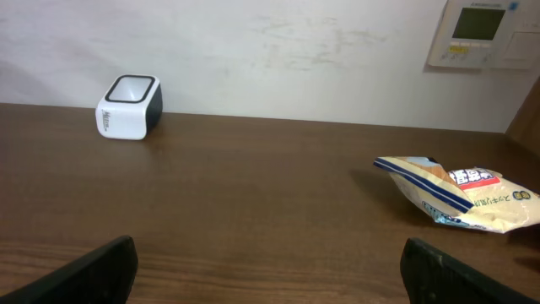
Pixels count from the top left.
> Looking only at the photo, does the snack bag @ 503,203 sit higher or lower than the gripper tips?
Higher
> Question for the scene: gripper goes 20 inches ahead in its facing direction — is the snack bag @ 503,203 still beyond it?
No
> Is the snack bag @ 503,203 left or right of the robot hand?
Right
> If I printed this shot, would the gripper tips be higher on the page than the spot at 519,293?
Yes
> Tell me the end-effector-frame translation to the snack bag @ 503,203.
Right by 11.5 inches / down by 5.1 inches / forward by 8.3 inches
